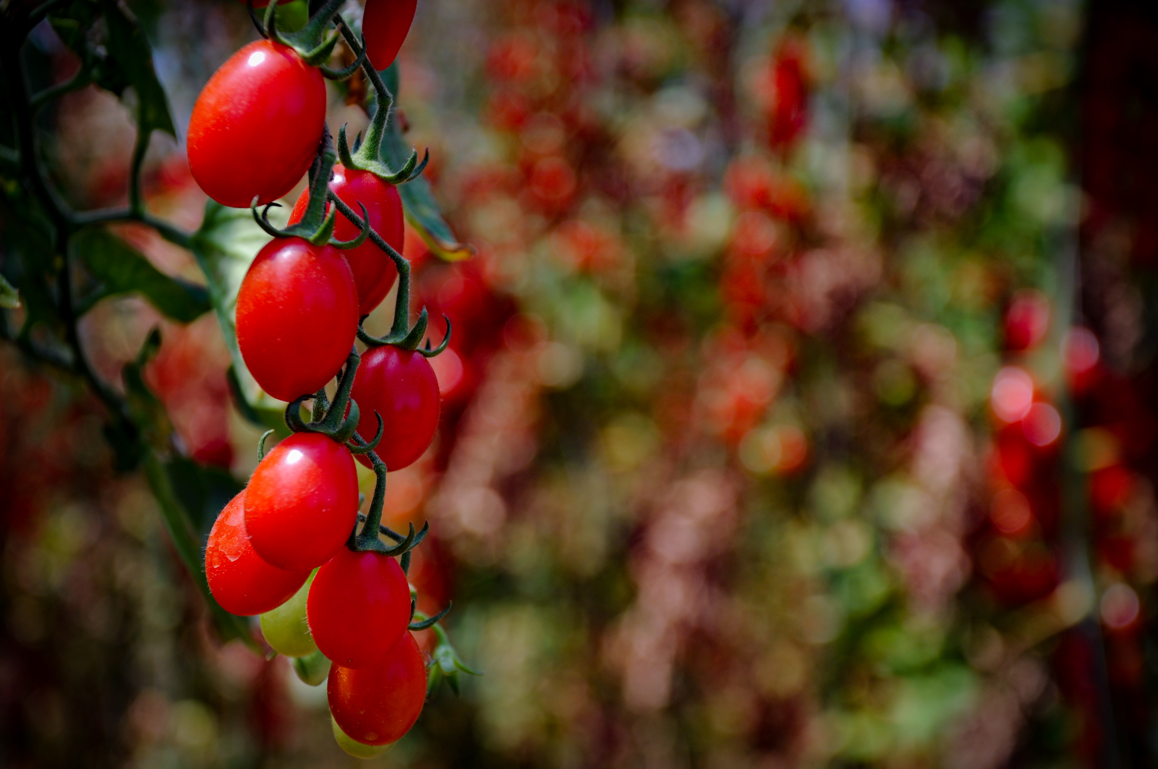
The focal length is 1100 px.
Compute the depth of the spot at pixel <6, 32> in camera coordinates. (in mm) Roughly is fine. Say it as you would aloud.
Two hundred ninety-four millimetres
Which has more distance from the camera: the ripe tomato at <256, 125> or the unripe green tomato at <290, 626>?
The unripe green tomato
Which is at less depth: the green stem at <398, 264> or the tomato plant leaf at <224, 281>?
The green stem
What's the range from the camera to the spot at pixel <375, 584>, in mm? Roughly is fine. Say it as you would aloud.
Two hundred twenty-nine millimetres
